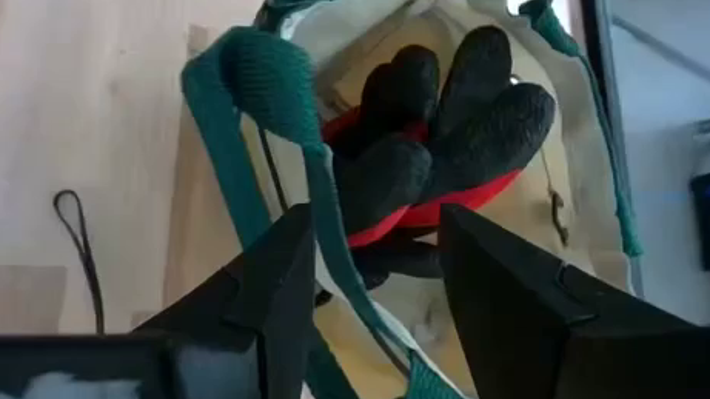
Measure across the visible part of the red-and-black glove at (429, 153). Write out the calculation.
Actual size ≈ 5.8 cm
Edge pixels: (362, 99), (486, 199)
Size in the image = √((486 - 362)² + (199 - 99)²) = 159 px
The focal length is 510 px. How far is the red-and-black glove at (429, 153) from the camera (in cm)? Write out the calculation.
Distance = focal length × actual size / size in the image = 510 × 5.8 / 159 = 18.6 cm
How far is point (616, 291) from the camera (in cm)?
6.8
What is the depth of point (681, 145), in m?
2.444
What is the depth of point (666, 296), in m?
2.091
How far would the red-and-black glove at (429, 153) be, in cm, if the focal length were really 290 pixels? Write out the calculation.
Distance = focal length × actual size / size in the image = 290 × 5.8 / 159 = 10.6 cm
